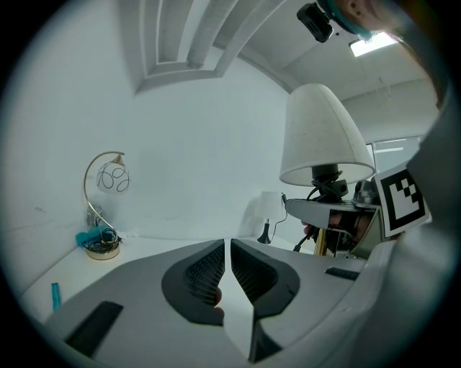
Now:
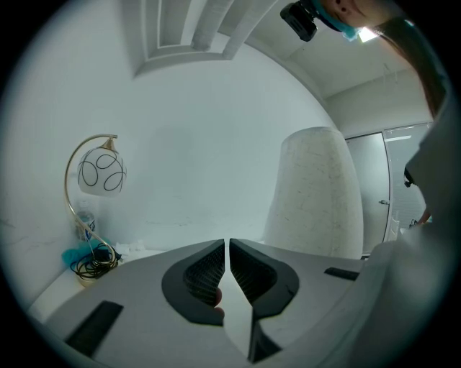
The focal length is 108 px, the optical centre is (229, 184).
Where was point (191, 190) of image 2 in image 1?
[179, 191]
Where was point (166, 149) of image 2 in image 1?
[161, 159]
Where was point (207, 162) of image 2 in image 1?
[192, 170]
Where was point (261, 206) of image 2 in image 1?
[236, 208]
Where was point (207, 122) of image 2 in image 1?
[194, 138]
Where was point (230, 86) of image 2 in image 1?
[216, 104]
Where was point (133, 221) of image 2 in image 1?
[132, 213]
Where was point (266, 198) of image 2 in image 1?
[241, 201]
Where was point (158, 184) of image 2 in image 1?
[154, 186]
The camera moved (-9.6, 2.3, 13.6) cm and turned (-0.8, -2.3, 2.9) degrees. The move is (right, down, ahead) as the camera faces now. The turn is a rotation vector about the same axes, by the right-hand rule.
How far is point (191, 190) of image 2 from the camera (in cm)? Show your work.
Same point in image 1: (179, 191)
Lens distortion: small
Without the rotation = (179, 191) rotated by (0.8, 2.3, -2.9) degrees = (185, 192)
Parallax in x = 185 - 191 = -6 px, too small to triangulate
Depth by eye: about 47.2 cm
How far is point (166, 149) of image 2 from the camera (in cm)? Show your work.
Same point in image 1: (161, 159)
Lens distortion: too large to triangulate
Depth by eye: about 42.2 cm
